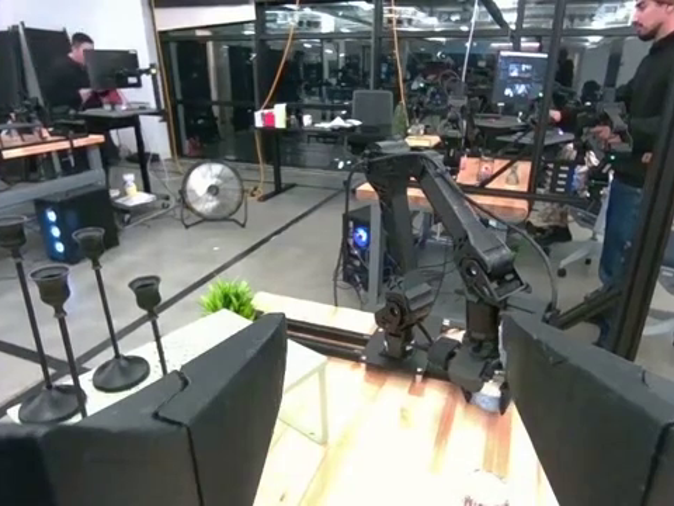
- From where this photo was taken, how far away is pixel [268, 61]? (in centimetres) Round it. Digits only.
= 372
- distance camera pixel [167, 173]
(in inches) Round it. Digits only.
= 160
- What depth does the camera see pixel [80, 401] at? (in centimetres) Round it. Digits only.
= 54
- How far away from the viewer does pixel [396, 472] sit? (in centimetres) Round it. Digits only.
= 68
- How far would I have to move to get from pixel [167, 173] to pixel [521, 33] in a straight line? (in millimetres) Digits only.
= 3024
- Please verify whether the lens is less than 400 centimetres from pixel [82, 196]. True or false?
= true
